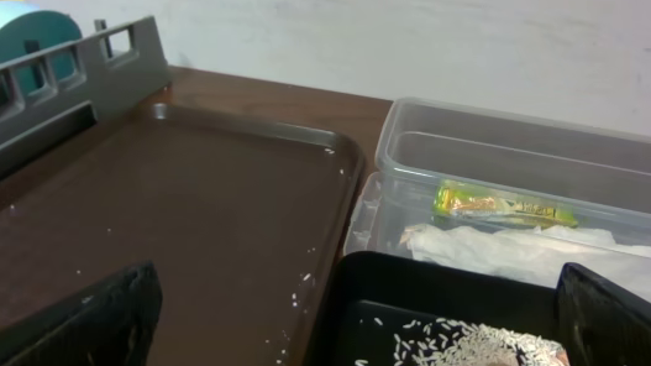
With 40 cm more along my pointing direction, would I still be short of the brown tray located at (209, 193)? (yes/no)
No.
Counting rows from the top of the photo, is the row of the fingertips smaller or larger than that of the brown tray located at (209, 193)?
Larger.
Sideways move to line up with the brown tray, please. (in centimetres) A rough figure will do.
Left: 14 cm.
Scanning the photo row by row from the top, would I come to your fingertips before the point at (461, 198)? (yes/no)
No.
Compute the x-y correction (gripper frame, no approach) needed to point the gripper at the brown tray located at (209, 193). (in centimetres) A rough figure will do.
Left: 14 cm / down: 12 cm.
